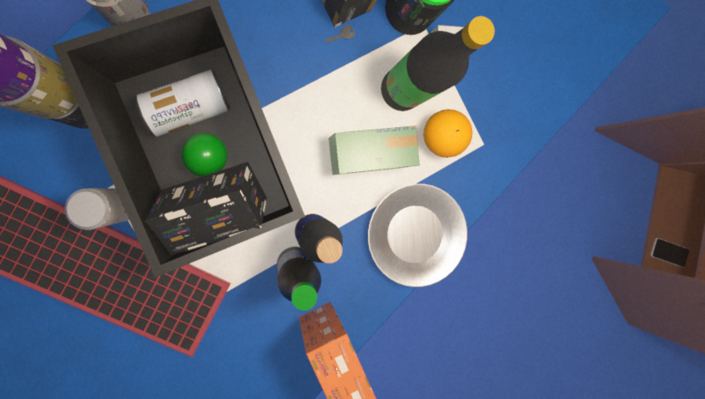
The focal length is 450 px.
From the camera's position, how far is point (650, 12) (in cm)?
86.5

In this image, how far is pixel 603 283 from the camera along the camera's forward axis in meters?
1.716

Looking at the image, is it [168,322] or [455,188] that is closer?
[168,322]

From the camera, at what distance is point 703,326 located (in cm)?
135.7

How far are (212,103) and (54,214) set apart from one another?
11.44 inches

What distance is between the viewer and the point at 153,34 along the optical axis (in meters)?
0.581

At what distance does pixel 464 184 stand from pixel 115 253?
0.586 meters

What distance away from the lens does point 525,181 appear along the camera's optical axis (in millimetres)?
1647

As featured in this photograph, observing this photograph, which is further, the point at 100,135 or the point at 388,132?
the point at 388,132

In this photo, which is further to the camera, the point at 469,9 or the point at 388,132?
the point at 469,9

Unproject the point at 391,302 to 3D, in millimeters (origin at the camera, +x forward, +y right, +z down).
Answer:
(792, 69, 181)

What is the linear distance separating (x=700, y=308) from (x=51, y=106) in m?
1.645

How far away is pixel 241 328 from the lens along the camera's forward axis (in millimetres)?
748

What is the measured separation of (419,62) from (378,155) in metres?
0.163

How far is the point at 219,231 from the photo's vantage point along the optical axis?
579 millimetres

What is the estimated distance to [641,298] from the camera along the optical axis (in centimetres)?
155.9

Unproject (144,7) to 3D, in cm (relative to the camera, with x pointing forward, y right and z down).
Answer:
(67.2, -30.9, -28.4)
